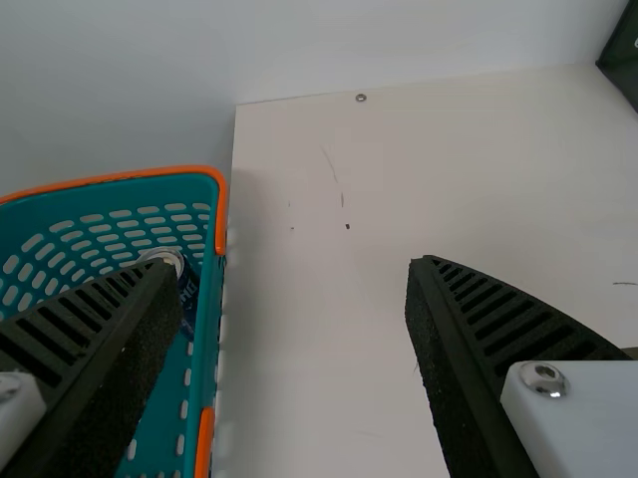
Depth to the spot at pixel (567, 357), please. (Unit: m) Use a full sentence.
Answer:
The camera sees the spot at pixel (567, 357) at a depth of 0.076 metres.
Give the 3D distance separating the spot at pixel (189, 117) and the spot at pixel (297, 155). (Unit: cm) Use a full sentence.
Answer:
Measured point to point, the spot at pixel (189, 117) and the spot at pixel (297, 155) are 18.6 centimetres apart.
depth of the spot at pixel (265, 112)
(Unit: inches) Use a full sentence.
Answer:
From the lens, the spot at pixel (265, 112) is about 20.4 inches away.
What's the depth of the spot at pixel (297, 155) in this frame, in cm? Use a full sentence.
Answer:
From the viewpoint of this photo, the spot at pixel (297, 155) is 46.9 centimetres away.
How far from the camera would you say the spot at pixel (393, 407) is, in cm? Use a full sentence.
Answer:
The spot at pixel (393, 407) has a depth from the camera of 30.6 centimetres.
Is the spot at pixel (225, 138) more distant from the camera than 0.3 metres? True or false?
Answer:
True
